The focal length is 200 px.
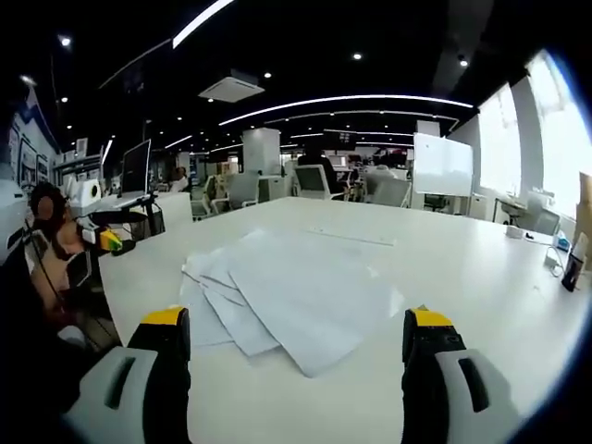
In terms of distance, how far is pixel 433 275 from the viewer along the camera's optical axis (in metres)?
0.328

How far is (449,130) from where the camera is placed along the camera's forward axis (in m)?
4.160

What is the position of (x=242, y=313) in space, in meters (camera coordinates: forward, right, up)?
(0.259, -0.080, -0.131)

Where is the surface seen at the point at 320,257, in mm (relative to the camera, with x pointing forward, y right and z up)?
(439, 54, -75)

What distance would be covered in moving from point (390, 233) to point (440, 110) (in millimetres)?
5367

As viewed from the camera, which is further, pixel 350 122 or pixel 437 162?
pixel 350 122

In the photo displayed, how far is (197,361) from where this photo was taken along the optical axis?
166 millimetres

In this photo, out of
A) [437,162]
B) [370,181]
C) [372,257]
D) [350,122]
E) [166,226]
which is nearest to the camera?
[372,257]

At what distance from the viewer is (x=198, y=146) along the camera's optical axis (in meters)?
4.745

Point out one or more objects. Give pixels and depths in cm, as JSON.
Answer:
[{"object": "long thin strip", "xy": [351, 236], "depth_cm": 57.0}, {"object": "whiteboard", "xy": [442, 165], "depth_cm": 151.8}]

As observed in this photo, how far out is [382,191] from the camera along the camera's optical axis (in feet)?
4.309

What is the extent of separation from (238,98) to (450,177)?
3.772 metres

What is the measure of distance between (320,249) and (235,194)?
2.442 m

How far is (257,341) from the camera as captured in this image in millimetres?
208

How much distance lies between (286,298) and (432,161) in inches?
78.01

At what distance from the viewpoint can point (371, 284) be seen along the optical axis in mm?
324

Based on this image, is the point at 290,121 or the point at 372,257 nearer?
the point at 372,257

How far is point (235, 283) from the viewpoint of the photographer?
33.5 centimetres
